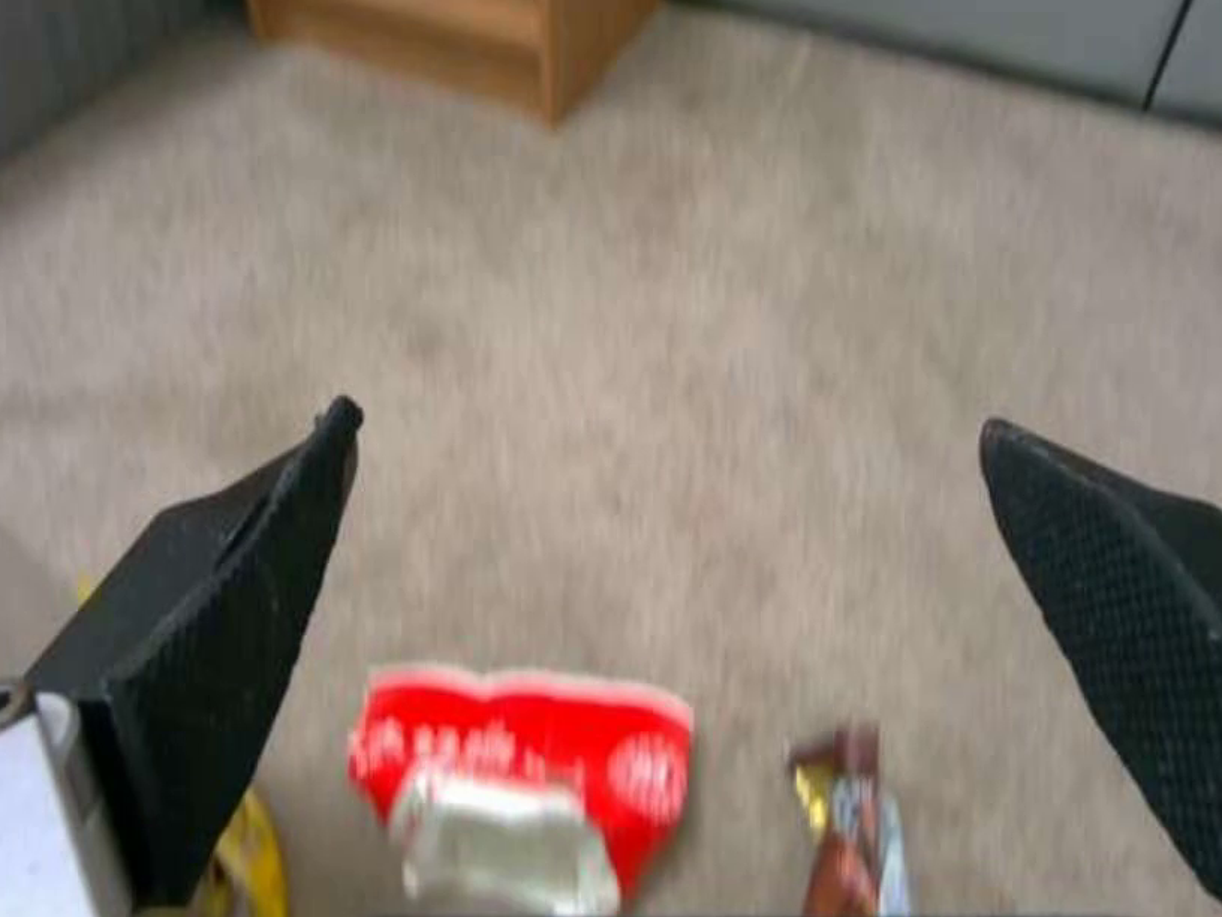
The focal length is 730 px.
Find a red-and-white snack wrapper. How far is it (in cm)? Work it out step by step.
Location: (529, 790)
Edge pixels: (350, 770), (682, 809)
Size in the image = √((682 - 350)² + (809 - 770)²) = 334 px
True size ≈ 14.2 cm
Distance = focal length × true size / size in the image = 730 × 14.2 / 334 = 31.0 cm
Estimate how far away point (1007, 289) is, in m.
0.58
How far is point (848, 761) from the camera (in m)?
0.34
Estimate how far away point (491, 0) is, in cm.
74.7
